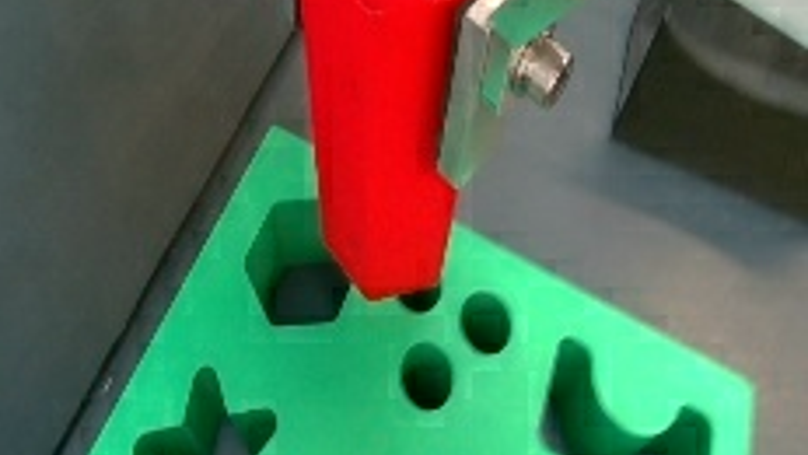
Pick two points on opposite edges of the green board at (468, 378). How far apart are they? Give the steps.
True size ≈ 24.9 cm
Opposite edges: (134, 378), (739, 378)
Size in pixels = 739 - 134 = 605 px
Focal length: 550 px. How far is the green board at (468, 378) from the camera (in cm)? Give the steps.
Distance = focal length · true size / size in pixels = 550 · 24.9 / 605 = 22.6 cm
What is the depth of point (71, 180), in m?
0.271
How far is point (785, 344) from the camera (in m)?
0.278
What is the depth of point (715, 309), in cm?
28.6
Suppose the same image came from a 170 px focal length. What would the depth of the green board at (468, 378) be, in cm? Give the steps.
Distance = focal length · true size / size in pixels = 170 · 24.9 / 605 = 7.0 cm
